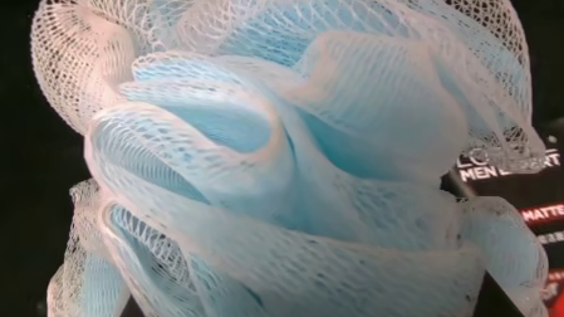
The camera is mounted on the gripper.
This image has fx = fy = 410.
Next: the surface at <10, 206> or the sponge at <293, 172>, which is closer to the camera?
the sponge at <293, 172>
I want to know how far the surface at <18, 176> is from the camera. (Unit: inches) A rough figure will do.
About 8 in from the camera.
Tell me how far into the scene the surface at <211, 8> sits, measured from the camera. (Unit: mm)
Approximately 88 mm.
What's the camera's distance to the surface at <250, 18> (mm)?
Looks like 85 mm.
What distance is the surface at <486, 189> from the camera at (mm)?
Roughly 214 mm.
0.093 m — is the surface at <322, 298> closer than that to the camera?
yes
